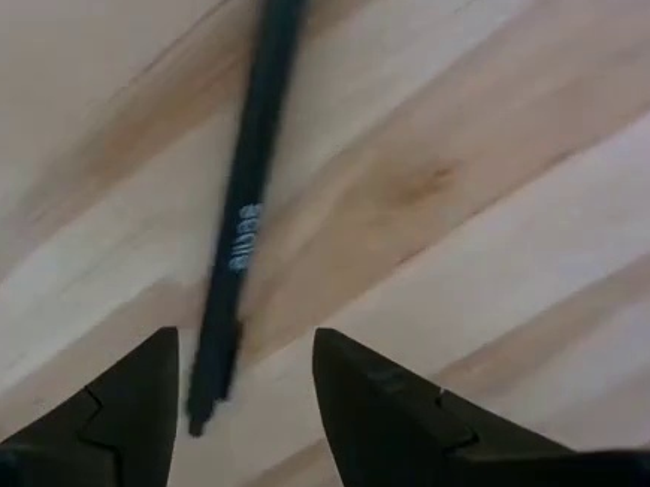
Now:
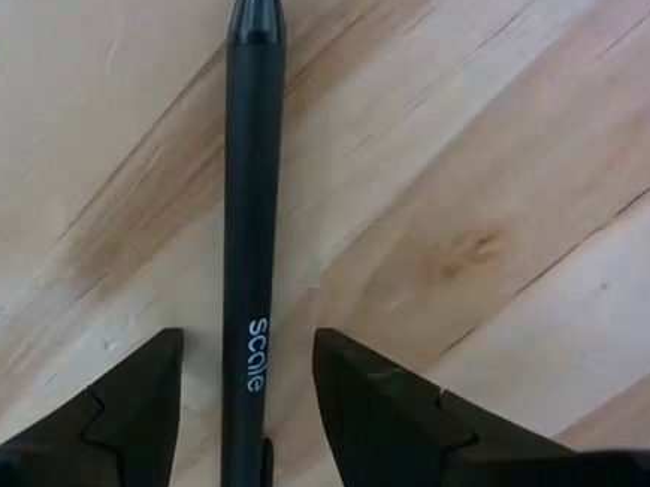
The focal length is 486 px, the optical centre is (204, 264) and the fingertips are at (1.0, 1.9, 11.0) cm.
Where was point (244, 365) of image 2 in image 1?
[231, 244]
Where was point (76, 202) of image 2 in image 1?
[104, 91]
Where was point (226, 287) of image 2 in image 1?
[230, 181]
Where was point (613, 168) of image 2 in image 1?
[557, 120]
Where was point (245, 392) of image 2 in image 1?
[228, 269]
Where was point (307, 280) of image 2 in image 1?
[294, 182]
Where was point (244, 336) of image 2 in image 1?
[234, 219]
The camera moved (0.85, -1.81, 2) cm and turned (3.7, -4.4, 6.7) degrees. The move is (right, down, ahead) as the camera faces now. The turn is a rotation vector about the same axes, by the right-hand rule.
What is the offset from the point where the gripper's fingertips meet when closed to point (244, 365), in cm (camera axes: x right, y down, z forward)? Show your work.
Match in image 1: (231, 244)
Lens distortion: small
Corrected for the turn = (231, 244) rotated by (-3.7, 4.4, -6.7) degrees = (268, 270)
Parallax in y = 270 - 365 = -95 px
Pixels from centre = 270 - 264 = 6 px
Depth = (focal length · move down - pixels from centre · move ahead) / parallax = (486 · (-1.81) - 6 · 2) / (-95) = (-879.66 - 12) / (-95) = -891.66 / (-95) = 9.4 cm
Right of the camera = (x - centre x) · depth / focal length = (244 - 204) · 9.4 / 486 = 0.8 cm
Down from the camera = (y - centre y) · depth / focal length = (365 - 264) · 9.4 / 486 = 2.0 cm
Offset = (right, down, depth) - fingertips = (0.8, 2.0, 9.4) - (1.0, 1.9, 11.0) = (-0.2, 0.1, -1.6) cm
Between the fingers? yes
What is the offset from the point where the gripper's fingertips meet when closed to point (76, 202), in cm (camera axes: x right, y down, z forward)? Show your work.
Match in image 1: (104, 91)
Lens distortion: small
Corrected for the turn = (104, 91) rotated by (-3.7, 4.4, -6.7) degrees = (127, 138)
Parallax in y = 138 - 202 = -64 px
Pixels from centre = 138 - 264 = -126 px
Depth = (focal length · move down - pixels from centre · move ahead) / parallax = (486 · (-1.81) - (-126) · 2) / (-64) = (-879.66 - (-252)) / (-64) = -627.66 / (-64) = 9.8 cm
Right of the camera = (x - centre x) · depth / focal length = (76 - 204) · 9.8 / 486 = -2.6 cm
Down from the camera = (y - centre y) · depth / focal length = (202 - 264) · 9.8 / 486 = -1.3 cm
Offset = (right, down, depth) - fingertips = (-2.6, -1.3, 9.8) - (1.0, 1.9, 11.0) = (-3.6, -3.2, -1.2) cm
Between the fingers? no
